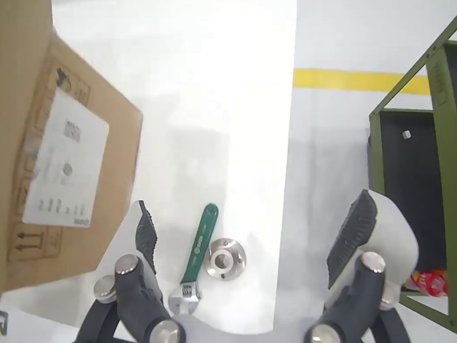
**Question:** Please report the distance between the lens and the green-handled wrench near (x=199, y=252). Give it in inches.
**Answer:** Approximately 11.2 inches.

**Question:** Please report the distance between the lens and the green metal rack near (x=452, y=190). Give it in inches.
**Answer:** Approximately 17.0 inches.

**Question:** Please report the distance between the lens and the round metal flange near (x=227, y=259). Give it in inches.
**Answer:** Approximately 11.3 inches.

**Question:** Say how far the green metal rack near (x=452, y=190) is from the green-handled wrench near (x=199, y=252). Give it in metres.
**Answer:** The distance is about 0.528 metres.

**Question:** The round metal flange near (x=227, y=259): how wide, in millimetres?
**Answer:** I'd say 56 millimetres.

